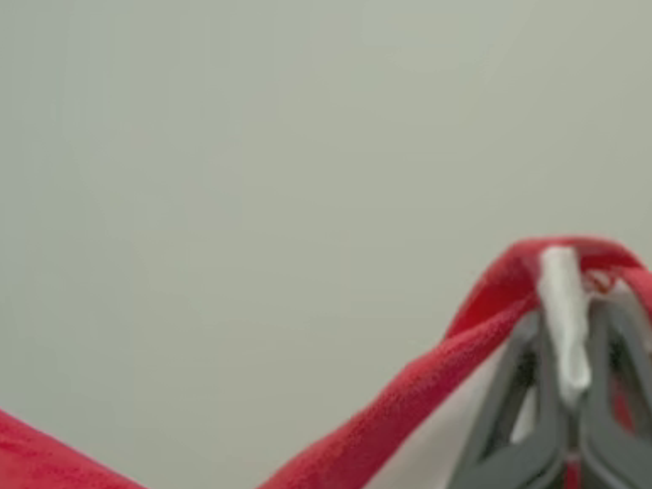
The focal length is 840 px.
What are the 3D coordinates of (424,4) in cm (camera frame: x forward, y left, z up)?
(69.0, -7.8, 19.7)

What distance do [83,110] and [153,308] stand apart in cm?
21.6

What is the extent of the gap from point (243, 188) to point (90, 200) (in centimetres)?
20.4

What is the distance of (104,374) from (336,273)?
13.67 inches

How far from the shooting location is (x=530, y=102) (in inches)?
25.89

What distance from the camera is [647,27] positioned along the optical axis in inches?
23.02

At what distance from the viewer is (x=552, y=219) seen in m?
0.67

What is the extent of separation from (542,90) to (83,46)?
0.50 meters

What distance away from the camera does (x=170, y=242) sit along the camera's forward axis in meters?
0.93

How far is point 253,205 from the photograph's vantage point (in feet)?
2.79

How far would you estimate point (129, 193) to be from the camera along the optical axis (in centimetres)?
94.2

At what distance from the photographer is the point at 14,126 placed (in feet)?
3.35

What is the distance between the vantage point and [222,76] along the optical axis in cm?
83.4

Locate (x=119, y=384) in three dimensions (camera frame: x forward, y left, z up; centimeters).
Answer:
(101.8, 21.3, -15.2)

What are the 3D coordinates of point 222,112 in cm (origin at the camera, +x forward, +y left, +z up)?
(84.5, 9.3, 12.4)

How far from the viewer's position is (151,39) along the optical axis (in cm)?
87.3
